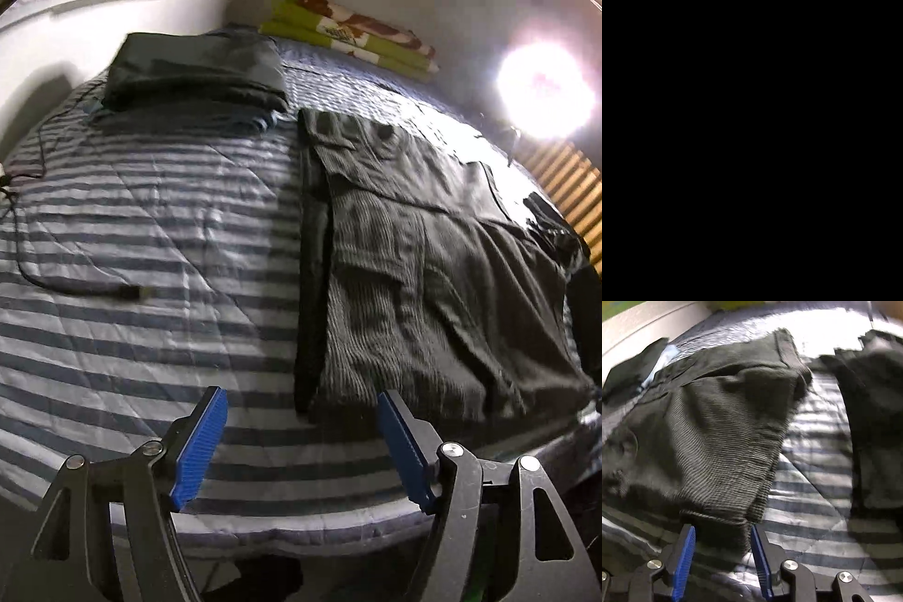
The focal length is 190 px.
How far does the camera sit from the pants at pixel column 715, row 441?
Depth: 0.214m.

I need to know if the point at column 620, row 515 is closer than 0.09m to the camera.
no

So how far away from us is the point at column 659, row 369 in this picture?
Roughly 0.558m from the viewpoint.

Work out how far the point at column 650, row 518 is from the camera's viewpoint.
It's roughly 0.199m from the lens.

